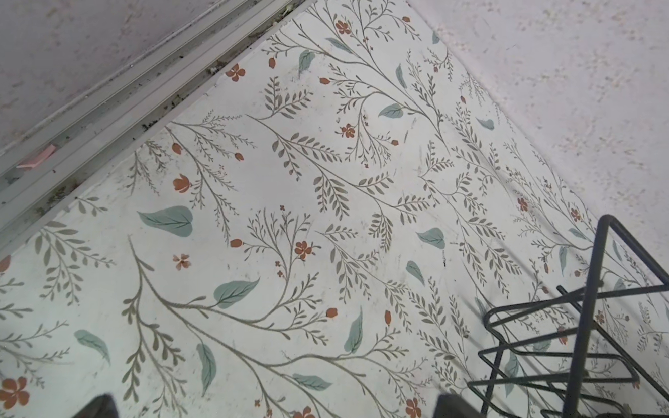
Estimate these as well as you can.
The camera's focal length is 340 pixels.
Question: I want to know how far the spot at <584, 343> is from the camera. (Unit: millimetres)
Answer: 171

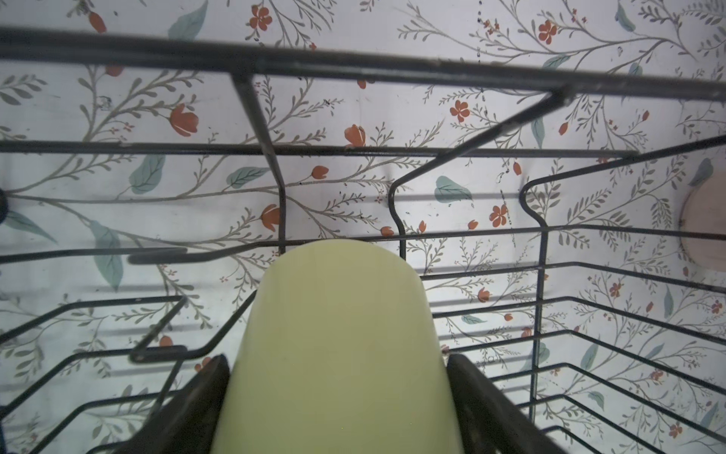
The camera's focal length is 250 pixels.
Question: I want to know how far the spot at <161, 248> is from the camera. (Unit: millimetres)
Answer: 153

